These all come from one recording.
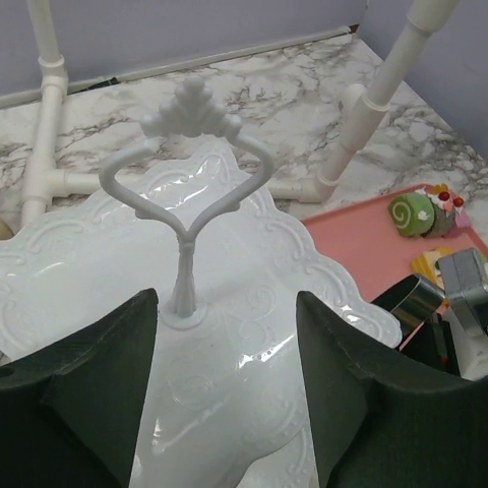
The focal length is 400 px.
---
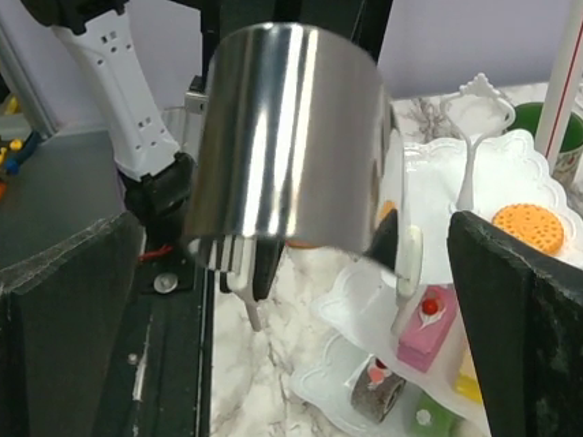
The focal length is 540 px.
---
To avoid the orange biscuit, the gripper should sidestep left.
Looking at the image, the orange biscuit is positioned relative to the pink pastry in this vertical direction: up.
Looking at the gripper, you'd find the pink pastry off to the right in this shot.
